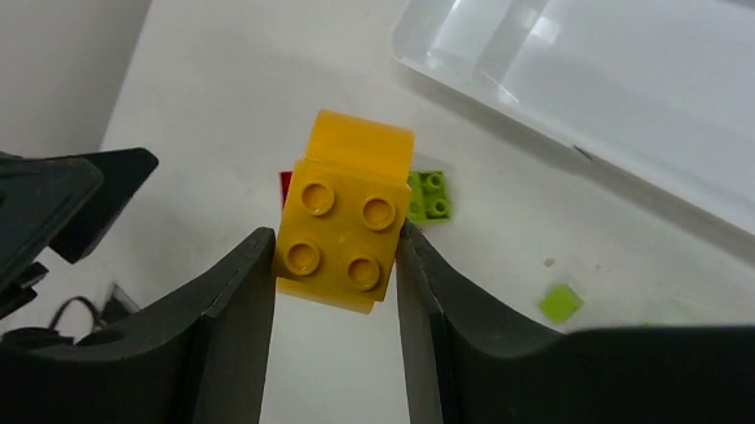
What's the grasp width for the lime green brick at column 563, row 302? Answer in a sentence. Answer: I'd put it at 1.8cm.
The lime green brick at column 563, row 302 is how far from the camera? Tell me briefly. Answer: Close to 25.5cm.
